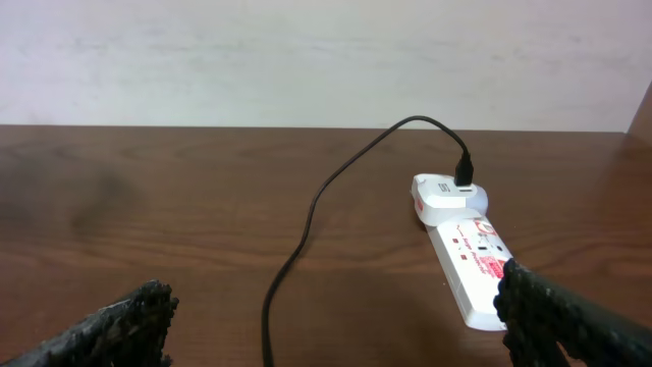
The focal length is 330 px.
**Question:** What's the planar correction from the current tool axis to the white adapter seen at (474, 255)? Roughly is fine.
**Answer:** right by 14 centimetres, down by 12 centimetres

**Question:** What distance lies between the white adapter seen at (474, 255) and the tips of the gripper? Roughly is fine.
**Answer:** 26 centimetres

